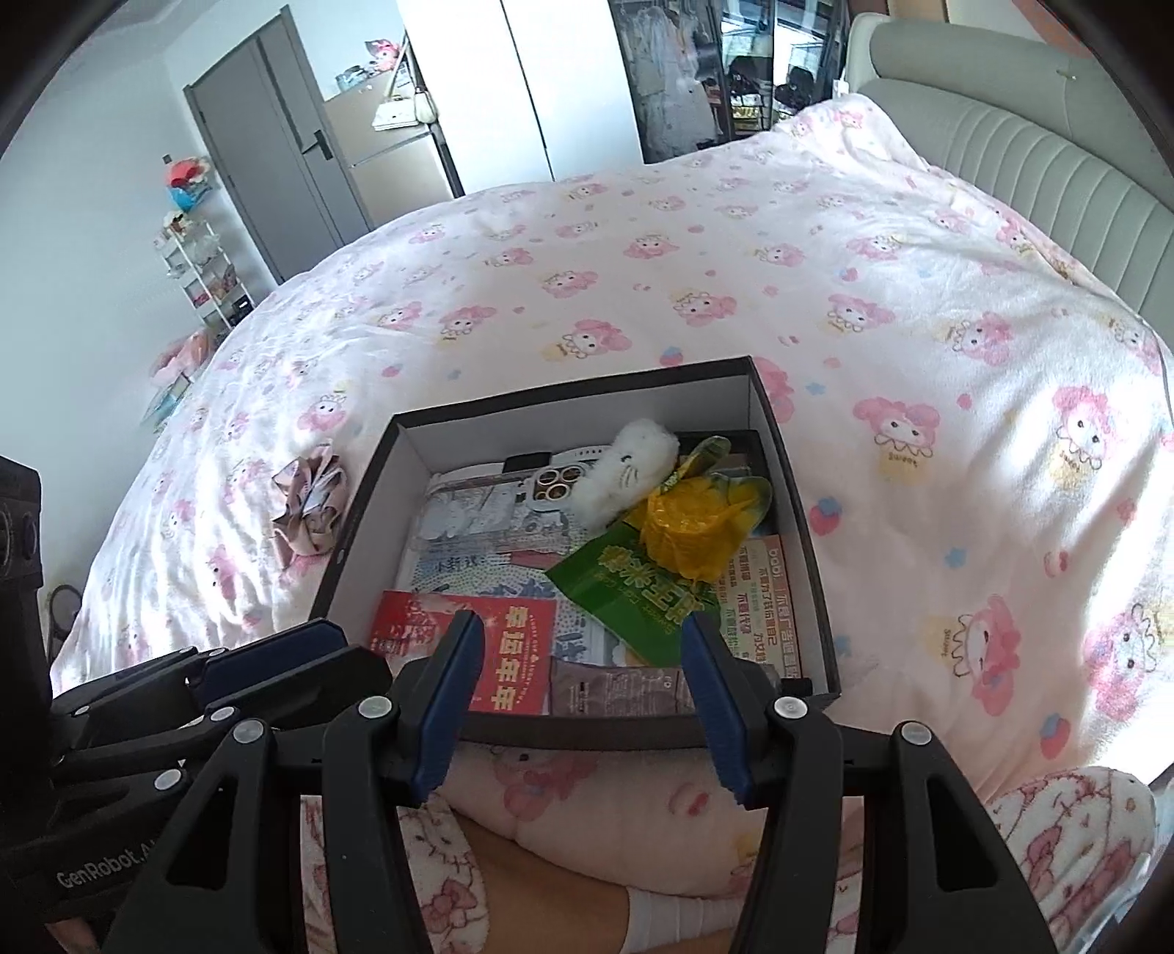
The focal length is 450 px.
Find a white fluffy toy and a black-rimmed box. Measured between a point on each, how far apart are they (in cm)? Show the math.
White fluffy toy: at (642, 455), depth ≈ 29.4 cm
Black-rimmed box: at (711, 395), depth ≈ 32.9 cm
Gap across the image ≈ 7.8 cm
Depth gap = 32.9 - 29.4 = 3.5 cm
Straight-line distance = √(gap across the image² + depth gap²) = √(7.8² + 3.5²) = 8.5 cm
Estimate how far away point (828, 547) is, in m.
0.30
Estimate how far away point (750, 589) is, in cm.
26.6
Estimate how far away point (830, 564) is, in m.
0.29
